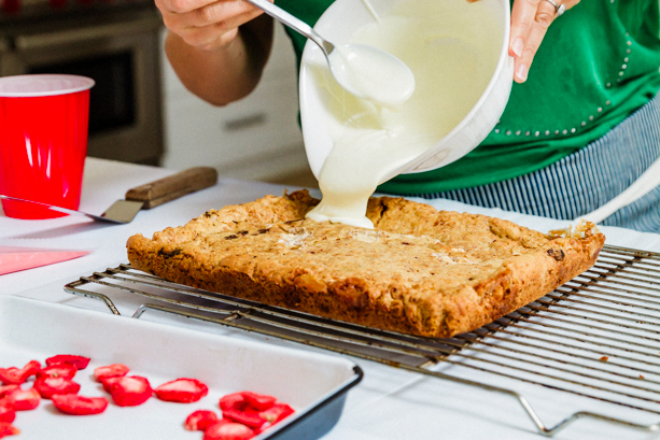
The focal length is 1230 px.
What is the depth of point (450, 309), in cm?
71.3
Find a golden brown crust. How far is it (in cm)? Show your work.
Position in the image: (369, 265)
Edge pixels: (127, 249), (586, 268)
Size in the image = √((586 - 127)² + (268 - 249)²) = 459 px
Physical size ≈ 29.7 cm
Depth = focal length · physical size / size in the image = 1230 · 29.7 / 459 = 79.6 cm
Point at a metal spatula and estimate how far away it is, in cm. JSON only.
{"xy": [141, 195], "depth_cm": 101.3}
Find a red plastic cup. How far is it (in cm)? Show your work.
Position in the image: (37, 139)
Edge pixels: (32, 74), (42, 218)
Size in the image = √((42 - 32)² + (218 - 74)²) = 144 px
Physical size ≈ 11.5 cm
Depth = focal length · physical size / size in the image = 1230 · 11.5 / 144 = 98.2 cm
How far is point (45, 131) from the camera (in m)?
0.964
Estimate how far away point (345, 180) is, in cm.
87.4
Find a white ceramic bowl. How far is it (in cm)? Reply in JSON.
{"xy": [385, 3], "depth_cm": 91.0}
